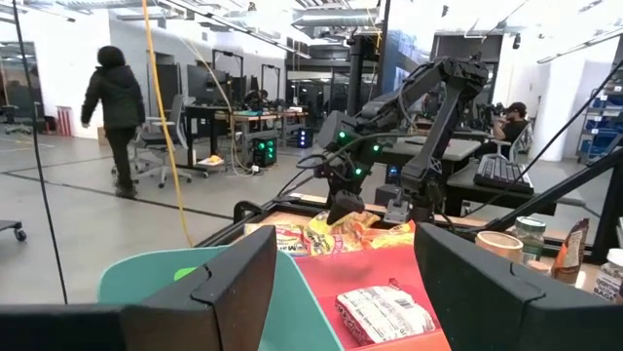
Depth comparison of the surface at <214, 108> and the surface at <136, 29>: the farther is the surface at <136, 29>.
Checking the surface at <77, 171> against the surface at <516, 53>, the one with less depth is the surface at <77, 171>.
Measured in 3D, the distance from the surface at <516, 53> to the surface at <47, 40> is 7.88 m.
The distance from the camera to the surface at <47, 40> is 5.38 m.
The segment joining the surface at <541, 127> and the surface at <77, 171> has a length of 7.04 m.
